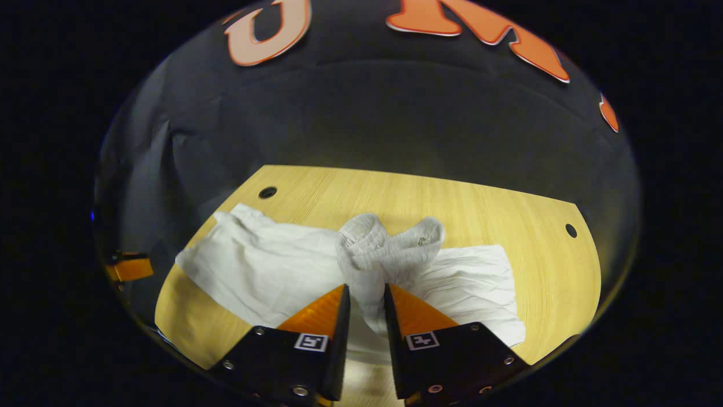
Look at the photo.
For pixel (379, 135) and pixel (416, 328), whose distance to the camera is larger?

Pixel (379, 135)

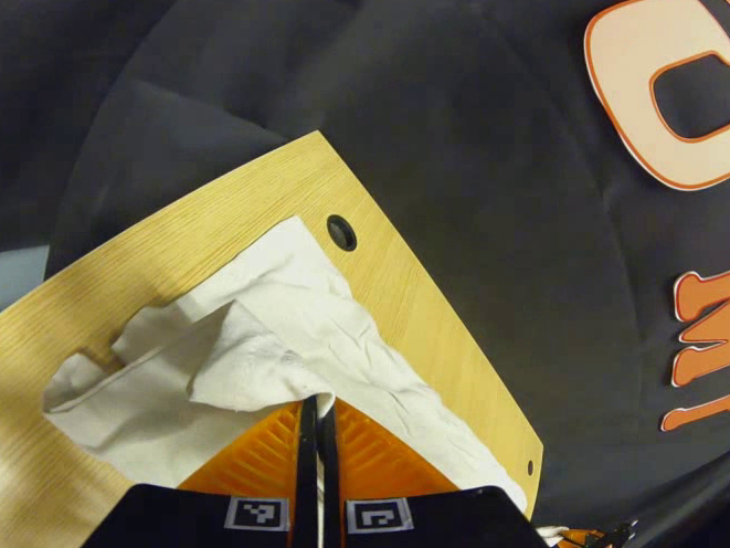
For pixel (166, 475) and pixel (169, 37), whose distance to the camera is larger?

Pixel (169, 37)

